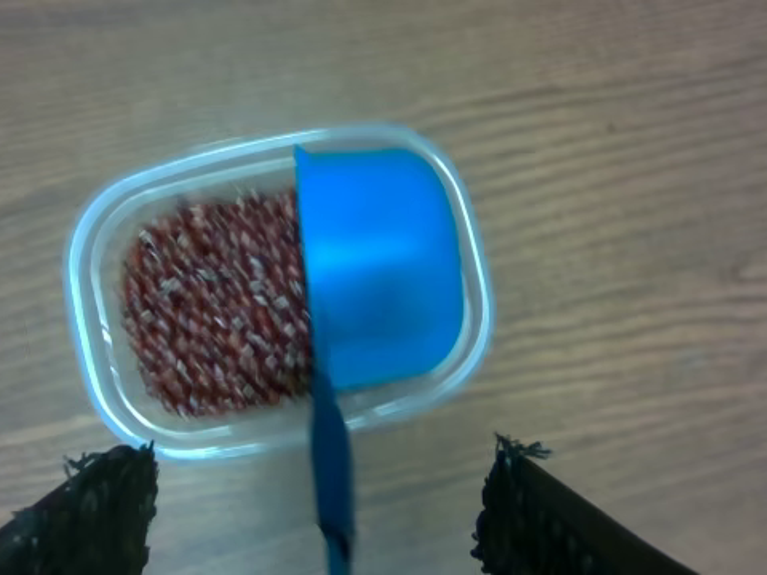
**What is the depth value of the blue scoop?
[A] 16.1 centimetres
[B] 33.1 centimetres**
[A]

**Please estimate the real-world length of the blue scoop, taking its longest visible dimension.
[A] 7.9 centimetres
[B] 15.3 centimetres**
[A]

